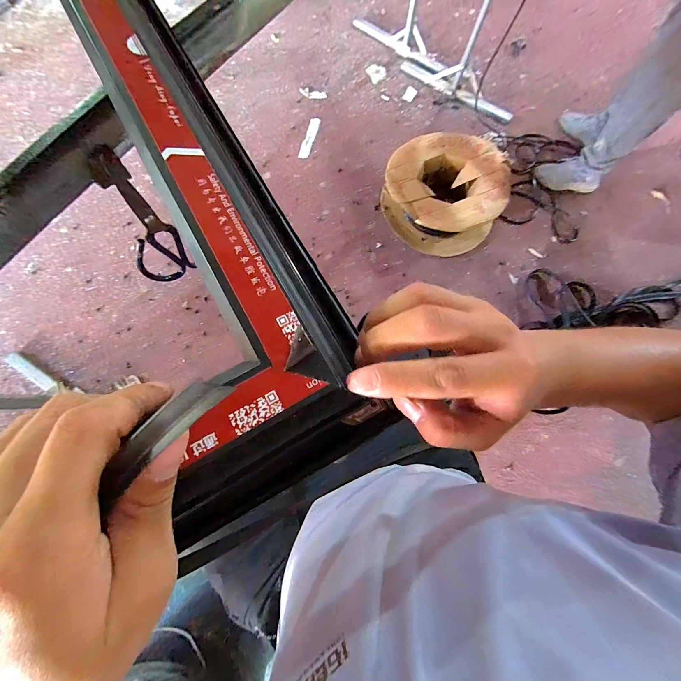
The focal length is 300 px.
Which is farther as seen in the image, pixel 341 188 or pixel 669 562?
pixel 341 188

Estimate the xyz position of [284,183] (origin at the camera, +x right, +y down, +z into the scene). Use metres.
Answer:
(-0.253, -0.708, 1.344)

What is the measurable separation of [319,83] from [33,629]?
1.982m

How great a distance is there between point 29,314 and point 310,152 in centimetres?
135.1

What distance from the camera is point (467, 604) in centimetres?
18.3

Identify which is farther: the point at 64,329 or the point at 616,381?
the point at 64,329

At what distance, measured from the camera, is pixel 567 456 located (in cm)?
109.4

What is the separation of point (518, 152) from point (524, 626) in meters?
1.886

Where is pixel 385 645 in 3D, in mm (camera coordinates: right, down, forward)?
(28, 189, 185)

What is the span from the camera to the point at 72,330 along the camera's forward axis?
1153 millimetres

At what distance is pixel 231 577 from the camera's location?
1.678ft

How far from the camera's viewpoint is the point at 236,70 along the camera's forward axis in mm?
1542

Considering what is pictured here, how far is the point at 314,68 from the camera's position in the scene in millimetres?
1526

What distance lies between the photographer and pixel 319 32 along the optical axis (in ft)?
5.198

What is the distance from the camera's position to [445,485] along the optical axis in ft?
1.097

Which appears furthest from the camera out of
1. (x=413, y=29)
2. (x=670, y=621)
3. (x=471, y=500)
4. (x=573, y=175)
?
(x=413, y=29)

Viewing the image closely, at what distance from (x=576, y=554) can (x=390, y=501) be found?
183mm

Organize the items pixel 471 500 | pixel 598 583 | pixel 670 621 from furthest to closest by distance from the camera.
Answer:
pixel 471 500
pixel 598 583
pixel 670 621

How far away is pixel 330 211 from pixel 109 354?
41.46 inches

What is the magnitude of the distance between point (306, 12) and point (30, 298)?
199.5 centimetres

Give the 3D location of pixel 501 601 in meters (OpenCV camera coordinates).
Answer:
(0.095, 0.154, 0.176)

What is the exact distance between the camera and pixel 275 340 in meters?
0.155
